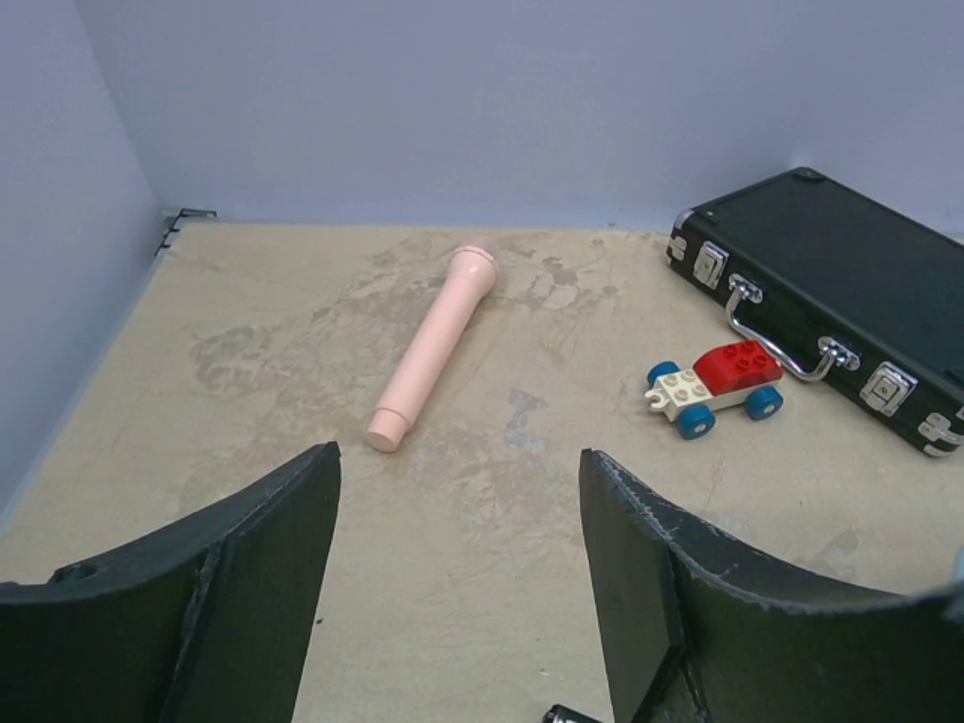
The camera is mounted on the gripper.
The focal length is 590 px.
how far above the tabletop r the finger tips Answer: 23.8 cm
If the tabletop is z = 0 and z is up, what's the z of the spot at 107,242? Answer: 2.2 cm
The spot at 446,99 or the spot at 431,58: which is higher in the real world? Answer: The spot at 431,58
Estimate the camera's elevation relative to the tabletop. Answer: 36.2 cm
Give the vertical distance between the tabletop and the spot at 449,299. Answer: 3.5 cm
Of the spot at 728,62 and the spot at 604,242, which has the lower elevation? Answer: The spot at 604,242
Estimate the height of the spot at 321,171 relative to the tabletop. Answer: 4.3 cm
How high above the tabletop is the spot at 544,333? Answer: 0.0 cm
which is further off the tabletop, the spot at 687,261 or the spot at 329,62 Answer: The spot at 329,62
